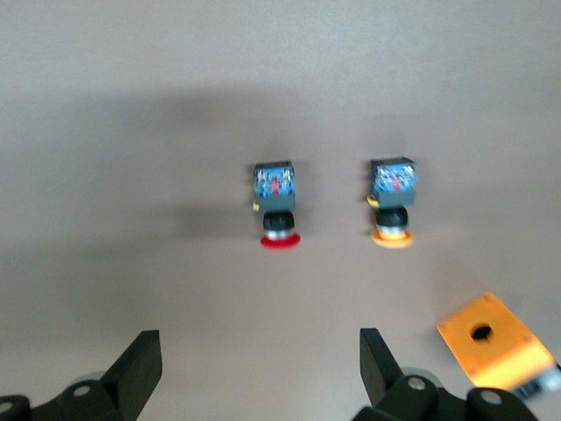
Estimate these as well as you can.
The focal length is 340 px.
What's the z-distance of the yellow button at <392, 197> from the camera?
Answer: Roughly 0.294 m from the viewpoint.
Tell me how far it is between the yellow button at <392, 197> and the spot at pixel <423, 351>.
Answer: Around 0.214 m, point to point.
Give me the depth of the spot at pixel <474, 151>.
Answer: Its depth is about 0.308 m.
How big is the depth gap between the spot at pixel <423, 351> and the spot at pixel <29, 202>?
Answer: About 0.074 m further away.
